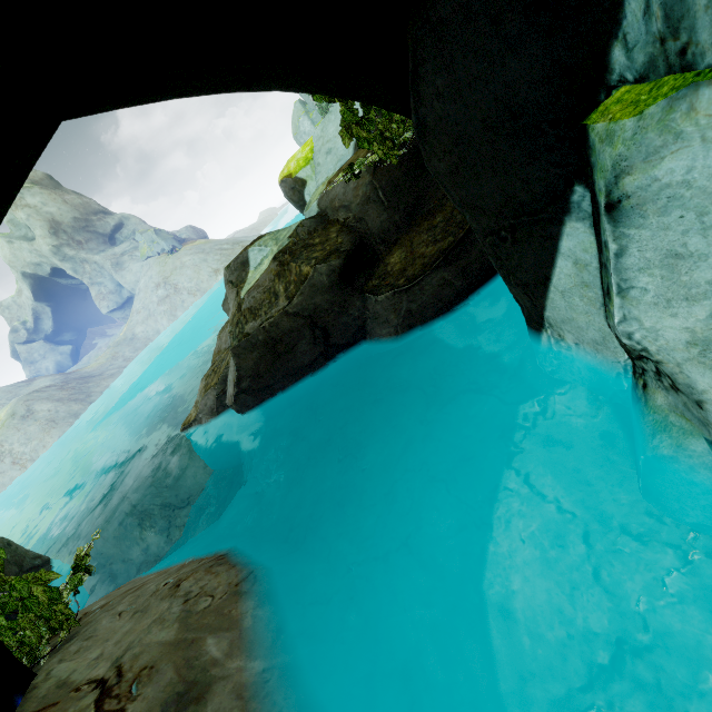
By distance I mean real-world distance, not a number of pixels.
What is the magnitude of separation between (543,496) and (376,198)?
14.5 ft

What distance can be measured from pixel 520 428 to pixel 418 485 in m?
1.15

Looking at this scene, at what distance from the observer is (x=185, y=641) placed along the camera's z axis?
299cm

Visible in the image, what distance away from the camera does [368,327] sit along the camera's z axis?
539cm

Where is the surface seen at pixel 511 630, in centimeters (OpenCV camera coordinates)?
(111, 196, 255)

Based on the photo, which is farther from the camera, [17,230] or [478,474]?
[17,230]

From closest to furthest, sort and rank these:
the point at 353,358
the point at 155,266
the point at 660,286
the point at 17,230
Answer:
the point at 660,286 < the point at 353,358 < the point at 155,266 < the point at 17,230

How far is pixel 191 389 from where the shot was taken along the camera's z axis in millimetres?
31781

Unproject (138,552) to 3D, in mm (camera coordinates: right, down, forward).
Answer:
(-13488, 12177, 22078)

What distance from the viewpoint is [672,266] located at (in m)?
1.49

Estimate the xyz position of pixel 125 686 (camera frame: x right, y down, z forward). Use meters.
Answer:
(-1.74, 2.49, 2.68)

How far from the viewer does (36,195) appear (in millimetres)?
51438

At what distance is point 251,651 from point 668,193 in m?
3.95

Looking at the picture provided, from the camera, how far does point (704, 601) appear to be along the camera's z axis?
213 cm

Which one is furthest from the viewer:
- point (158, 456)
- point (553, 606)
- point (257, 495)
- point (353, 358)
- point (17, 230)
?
point (17, 230)

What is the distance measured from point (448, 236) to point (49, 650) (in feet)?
19.4

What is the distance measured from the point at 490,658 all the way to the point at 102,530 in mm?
27673

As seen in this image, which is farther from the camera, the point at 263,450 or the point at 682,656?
the point at 263,450

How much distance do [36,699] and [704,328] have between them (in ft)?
16.4

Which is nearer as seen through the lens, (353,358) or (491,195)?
(491,195)

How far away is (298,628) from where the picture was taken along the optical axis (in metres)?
3.04

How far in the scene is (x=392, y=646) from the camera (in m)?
2.76

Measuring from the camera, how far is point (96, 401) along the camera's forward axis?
3325 cm
